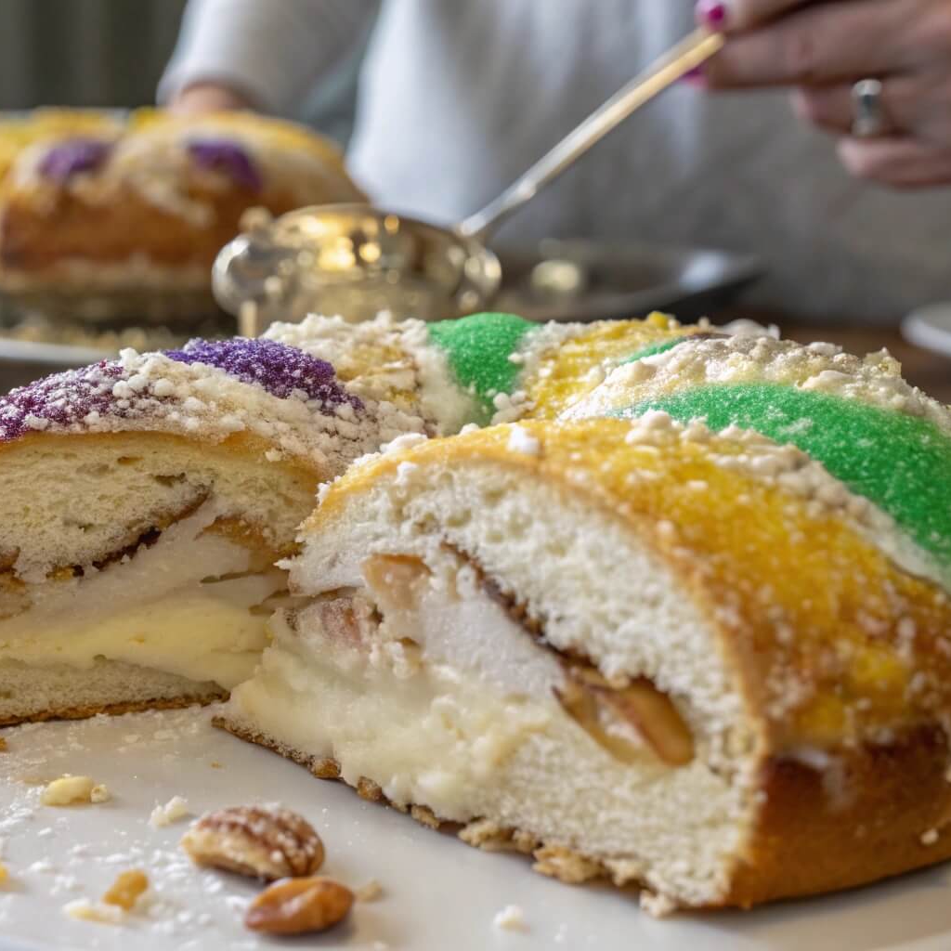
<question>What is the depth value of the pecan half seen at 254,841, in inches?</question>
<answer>The depth of the pecan half seen at 254,841 is 17.5 inches.</answer>
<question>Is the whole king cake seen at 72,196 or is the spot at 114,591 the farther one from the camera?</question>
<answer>Of the two, the whole king cake seen at 72,196 and the spot at 114,591, the farther is the whole king cake seen at 72,196.</answer>
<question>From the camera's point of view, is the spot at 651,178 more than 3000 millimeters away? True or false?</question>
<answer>false</answer>
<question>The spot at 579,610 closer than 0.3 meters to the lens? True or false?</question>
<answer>false</answer>
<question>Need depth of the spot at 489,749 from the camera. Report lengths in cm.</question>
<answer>Relative to the camera, the spot at 489,749 sits at a depth of 47.0 centimeters.</answer>
